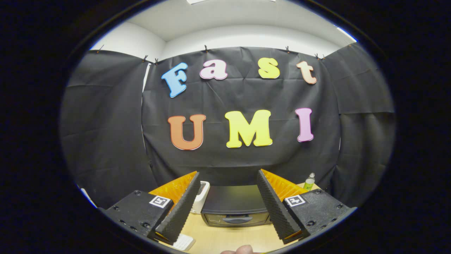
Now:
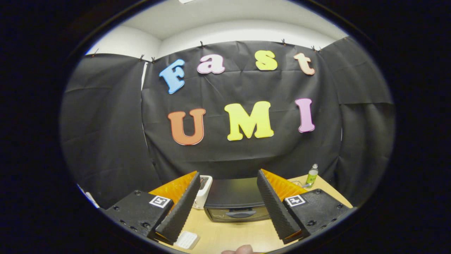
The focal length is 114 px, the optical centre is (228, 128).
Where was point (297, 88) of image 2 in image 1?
[298, 97]
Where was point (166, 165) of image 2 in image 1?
[164, 168]
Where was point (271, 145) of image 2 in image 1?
[269, 154]
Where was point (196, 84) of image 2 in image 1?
[198, 89]
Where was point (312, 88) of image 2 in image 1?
[312, 97]
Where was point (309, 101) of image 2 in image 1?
[309, 110]
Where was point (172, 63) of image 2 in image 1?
[175, 66]
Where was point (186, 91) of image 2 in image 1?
[187, 96]
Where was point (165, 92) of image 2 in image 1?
[166, 96]
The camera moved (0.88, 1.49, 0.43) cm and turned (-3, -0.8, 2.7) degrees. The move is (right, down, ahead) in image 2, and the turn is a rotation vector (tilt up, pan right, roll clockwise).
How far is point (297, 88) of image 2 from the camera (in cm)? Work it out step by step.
Same point in image 1: (298, 97)
Lens distortion: too large to triangulate
Depth by eye ≈ 72.2 cm
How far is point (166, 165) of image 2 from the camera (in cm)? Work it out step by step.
Same point in image 1: (164, 168)
Lens distortion: too large to triangulate
Depth by eye ≈ 80.0 cm
